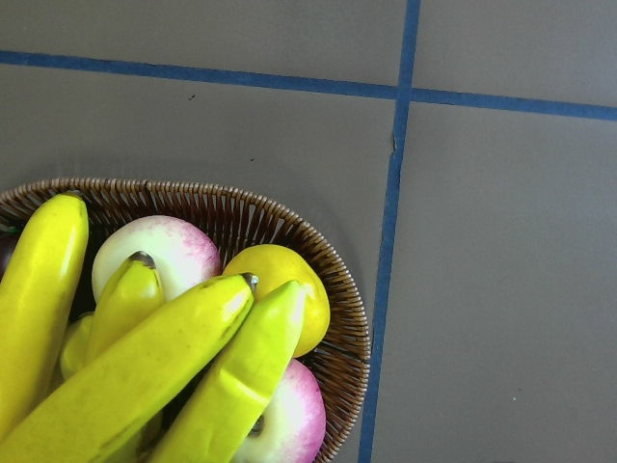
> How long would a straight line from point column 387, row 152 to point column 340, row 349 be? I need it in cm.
15.0cm.
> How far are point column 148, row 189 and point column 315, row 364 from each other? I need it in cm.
17.0cm.
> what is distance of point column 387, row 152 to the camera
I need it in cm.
33.8cm.
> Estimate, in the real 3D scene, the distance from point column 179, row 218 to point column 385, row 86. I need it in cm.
18.0cm.
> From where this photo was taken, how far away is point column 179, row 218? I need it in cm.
31.6cm.
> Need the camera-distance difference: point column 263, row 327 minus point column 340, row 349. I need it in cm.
-8.4cm.
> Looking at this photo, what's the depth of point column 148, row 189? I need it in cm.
29.6cm.
